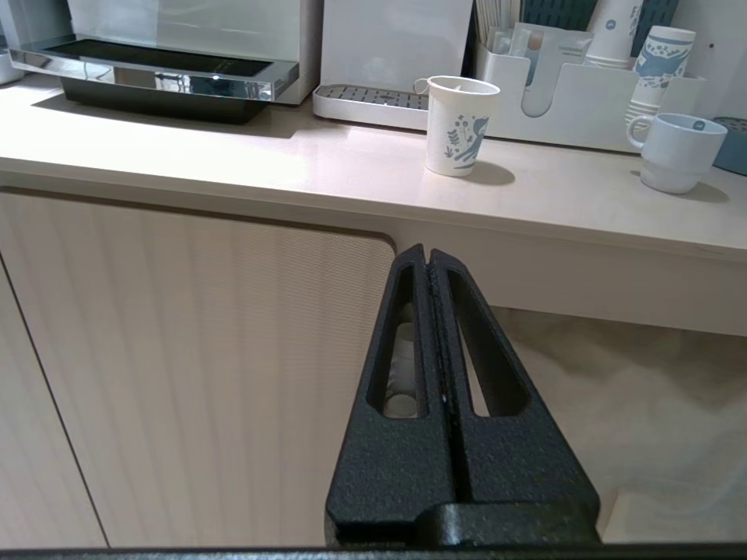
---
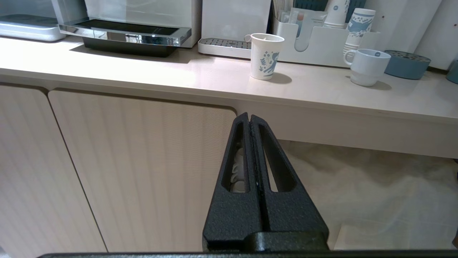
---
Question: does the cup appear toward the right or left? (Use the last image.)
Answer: right

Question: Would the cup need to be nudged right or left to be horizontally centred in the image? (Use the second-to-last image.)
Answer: left

